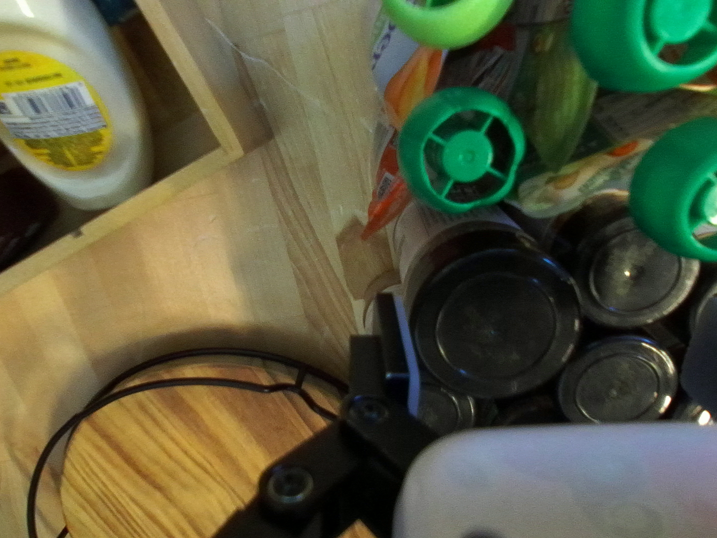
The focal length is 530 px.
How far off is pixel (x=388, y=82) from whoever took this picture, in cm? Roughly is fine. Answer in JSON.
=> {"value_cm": 18}
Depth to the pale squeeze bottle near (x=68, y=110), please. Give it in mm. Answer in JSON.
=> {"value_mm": 204}
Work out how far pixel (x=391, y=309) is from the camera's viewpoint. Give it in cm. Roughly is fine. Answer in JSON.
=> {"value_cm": 14}
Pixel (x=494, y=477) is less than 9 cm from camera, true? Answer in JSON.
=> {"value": true}
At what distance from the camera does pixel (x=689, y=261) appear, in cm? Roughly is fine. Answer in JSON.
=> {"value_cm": 18}
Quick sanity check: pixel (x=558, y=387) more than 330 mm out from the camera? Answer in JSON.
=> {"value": false}
